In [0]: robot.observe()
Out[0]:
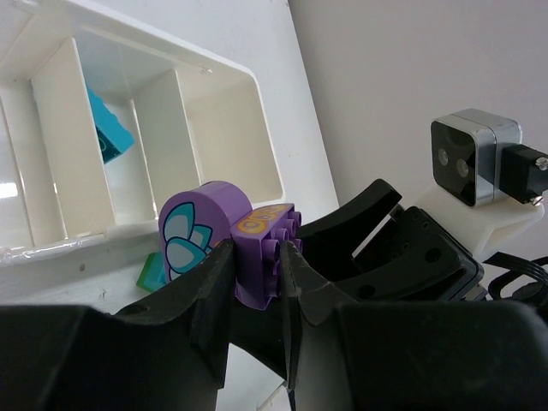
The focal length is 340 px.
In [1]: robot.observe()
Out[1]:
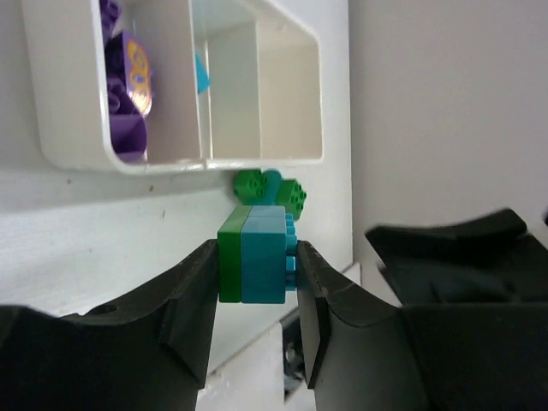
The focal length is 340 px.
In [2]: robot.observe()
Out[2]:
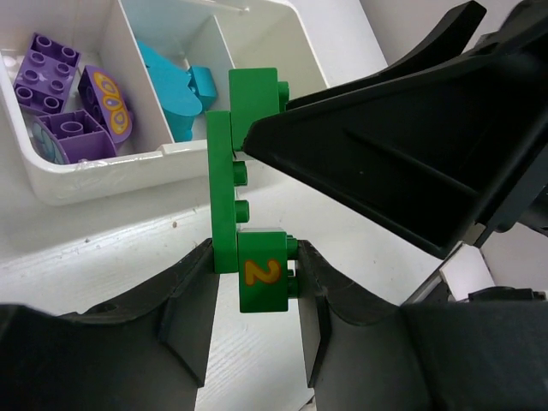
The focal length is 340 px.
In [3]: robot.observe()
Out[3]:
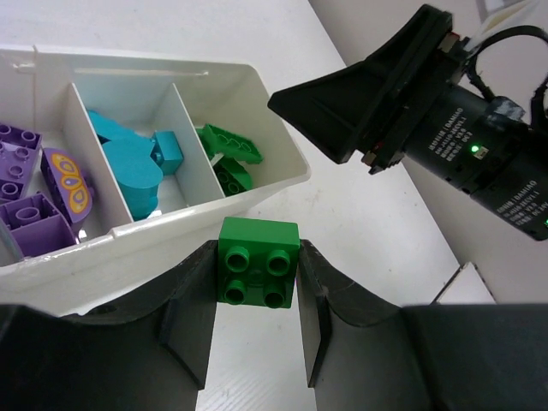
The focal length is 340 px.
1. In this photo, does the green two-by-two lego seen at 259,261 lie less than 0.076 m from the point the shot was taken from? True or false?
False.
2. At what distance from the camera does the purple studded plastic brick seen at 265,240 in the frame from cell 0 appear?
Approximately 0.140 m.
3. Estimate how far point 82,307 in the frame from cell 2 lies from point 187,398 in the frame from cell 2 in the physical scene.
Approximately 0.183 m.
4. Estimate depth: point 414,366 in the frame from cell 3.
Approximately 0.036 m.
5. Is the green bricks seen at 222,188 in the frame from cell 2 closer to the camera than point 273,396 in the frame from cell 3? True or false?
True.
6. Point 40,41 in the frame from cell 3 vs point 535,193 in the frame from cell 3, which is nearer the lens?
Point 535,193 in the frame from cell 3.
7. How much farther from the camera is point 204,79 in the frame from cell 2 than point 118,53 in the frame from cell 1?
0.075 m.
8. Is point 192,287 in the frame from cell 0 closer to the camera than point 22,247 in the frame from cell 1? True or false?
True.
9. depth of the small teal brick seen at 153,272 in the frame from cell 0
Approximately 0.284 m.
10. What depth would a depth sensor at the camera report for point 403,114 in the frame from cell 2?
Approximately 0.115 m.
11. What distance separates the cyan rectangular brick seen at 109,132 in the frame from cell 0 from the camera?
Approximately 0.253 m.
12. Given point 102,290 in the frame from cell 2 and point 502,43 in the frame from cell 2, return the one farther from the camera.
Point 102,290 in the frame from cell 2.
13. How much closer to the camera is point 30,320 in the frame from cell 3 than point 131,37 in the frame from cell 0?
0.196 m.
